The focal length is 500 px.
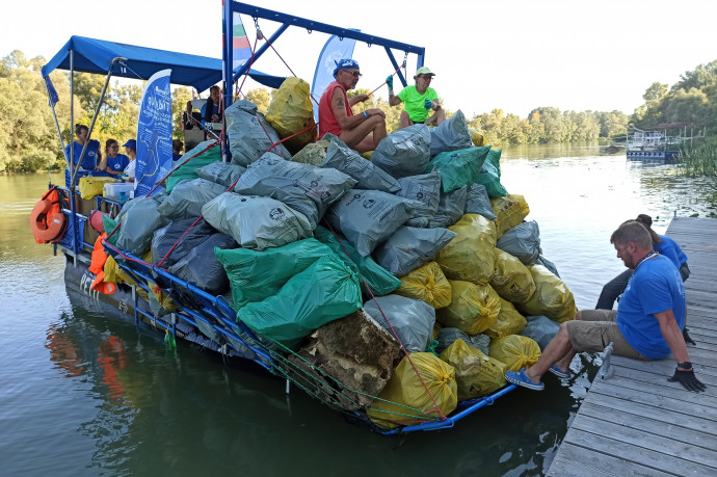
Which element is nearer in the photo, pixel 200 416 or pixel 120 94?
pixel 200 416

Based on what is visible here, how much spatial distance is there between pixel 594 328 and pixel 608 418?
0.73 m

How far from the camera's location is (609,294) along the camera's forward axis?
175 inches

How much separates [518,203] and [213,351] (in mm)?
3188

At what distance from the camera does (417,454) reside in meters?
3.15

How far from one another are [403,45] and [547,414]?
4640 mm

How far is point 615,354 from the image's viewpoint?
9.84 feet

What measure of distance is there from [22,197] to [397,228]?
18154 mm

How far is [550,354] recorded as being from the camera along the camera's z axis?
10.4 feet

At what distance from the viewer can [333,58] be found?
7555mm

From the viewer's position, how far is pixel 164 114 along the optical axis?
222 inches

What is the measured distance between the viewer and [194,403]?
3.99 metres

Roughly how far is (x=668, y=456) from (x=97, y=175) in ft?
24.6

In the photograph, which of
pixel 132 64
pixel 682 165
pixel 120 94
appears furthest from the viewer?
pixel 120 94

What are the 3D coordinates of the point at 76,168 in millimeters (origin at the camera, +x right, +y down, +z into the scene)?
(-3442, -849, 6066)

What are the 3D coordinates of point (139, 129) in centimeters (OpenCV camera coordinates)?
(-258, -129, 586)

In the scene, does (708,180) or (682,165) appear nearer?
(708,180)

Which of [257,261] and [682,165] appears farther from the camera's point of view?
[682,165]

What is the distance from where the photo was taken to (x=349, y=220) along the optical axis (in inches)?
137

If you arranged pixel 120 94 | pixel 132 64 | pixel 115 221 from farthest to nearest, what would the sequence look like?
pixel 120 94
pixel 132 64
pixel 115 221

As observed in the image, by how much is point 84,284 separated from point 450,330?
515 centimetres

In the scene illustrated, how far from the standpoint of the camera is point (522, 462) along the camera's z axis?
3141 millimetres

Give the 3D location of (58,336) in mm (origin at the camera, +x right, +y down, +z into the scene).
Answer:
(-3283, 1070, 5445)
